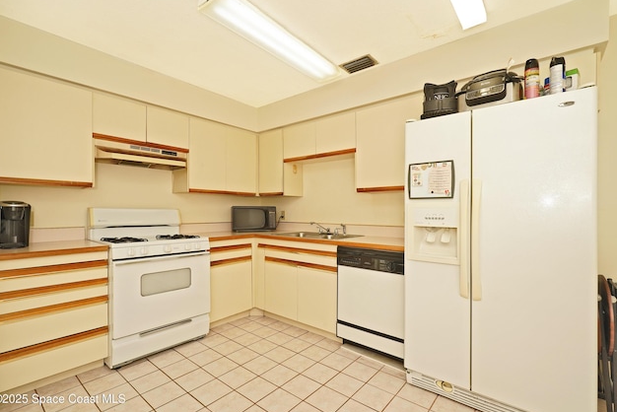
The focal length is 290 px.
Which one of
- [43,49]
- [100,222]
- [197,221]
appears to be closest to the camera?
[43,49]

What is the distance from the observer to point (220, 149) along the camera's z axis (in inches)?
136

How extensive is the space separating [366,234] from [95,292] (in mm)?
2475

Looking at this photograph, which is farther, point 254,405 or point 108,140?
point 108,140

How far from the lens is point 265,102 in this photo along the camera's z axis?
148 inches

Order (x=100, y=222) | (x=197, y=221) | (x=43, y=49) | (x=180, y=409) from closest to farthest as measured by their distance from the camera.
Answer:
(x=180, y=409) < (x=43, y=49) < (x=100, y=222) < (x=197, y=221)

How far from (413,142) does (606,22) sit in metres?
1.35

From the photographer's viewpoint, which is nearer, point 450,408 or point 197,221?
point 450,408

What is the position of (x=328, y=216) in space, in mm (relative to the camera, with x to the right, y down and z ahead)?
(247, 127, 3569)

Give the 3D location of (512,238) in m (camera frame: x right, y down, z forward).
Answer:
(1.16, 0.18, 1.67)

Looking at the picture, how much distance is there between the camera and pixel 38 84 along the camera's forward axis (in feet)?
7.24

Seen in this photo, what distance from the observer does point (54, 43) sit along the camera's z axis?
2.30m

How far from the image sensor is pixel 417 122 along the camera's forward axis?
2.03m

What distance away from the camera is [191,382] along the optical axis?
207 centimetres

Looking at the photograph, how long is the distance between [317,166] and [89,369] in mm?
2913

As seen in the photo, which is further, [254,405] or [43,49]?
[43,49]

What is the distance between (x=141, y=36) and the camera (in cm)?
232

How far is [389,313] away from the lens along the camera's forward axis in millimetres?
2294

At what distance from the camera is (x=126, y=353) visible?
2.26 metres

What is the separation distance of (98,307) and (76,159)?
120 cm

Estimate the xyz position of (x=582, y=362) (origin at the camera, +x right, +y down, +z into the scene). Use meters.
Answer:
(1.39, 0.79, 1.48)

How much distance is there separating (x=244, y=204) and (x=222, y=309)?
1.55 meters

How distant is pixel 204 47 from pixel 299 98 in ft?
4.16
